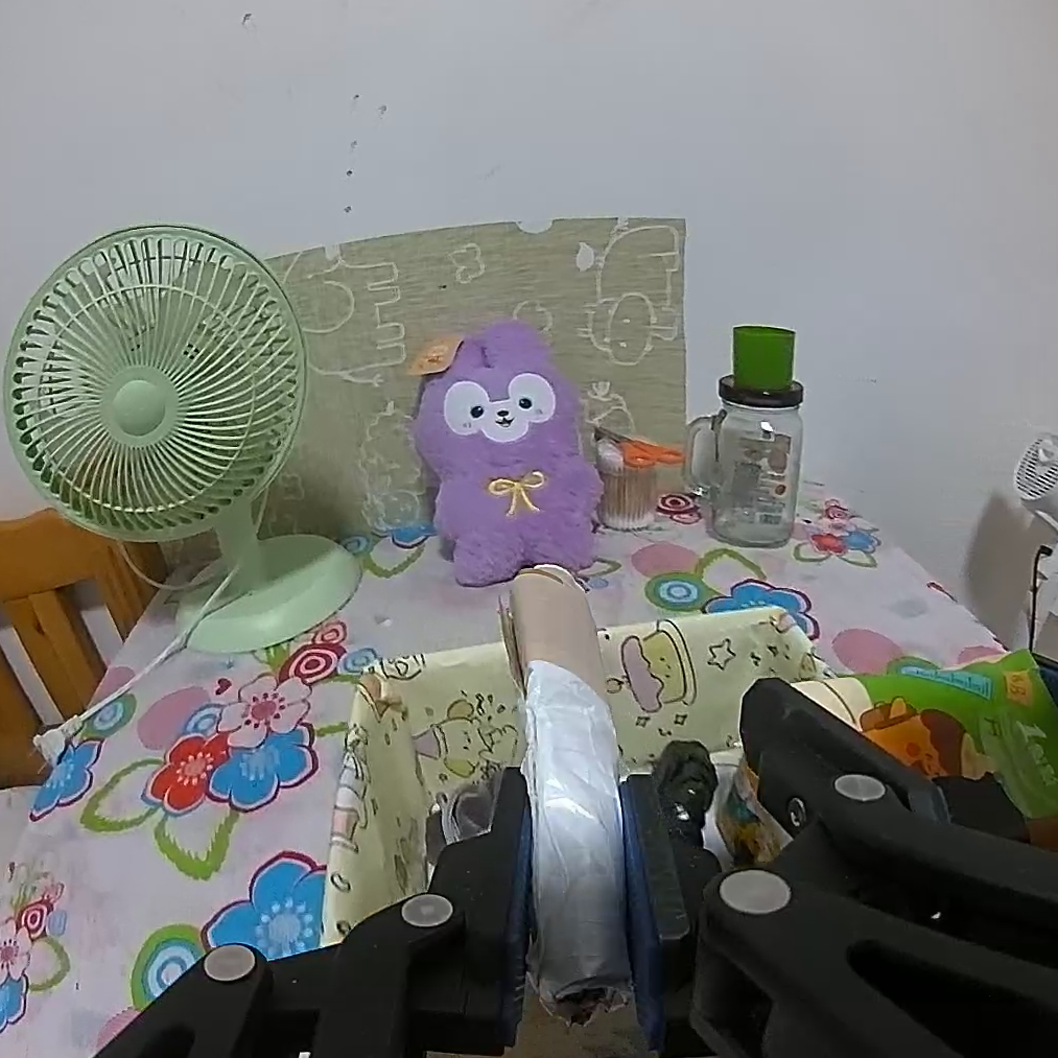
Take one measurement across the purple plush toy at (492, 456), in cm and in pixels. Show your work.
Physical size ≈ 12.0 cm
Edge pixels: (435, 471), (578, 435)
Size in pixels = √((578 − 435)² + (471 − 435)²) = 147 px
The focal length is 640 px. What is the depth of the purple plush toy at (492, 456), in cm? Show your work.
Depth = focal length × physical size / size in pixels = 640 × 12.0 / 147 = 52.2 cm
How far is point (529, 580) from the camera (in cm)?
14.4
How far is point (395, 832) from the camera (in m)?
0.238
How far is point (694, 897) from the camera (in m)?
0.080
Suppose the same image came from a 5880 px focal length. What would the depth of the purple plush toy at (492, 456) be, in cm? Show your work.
Depth = focal length × physical size / size in pixels = 5880 × 12.0 / 147 = 480.0 cm
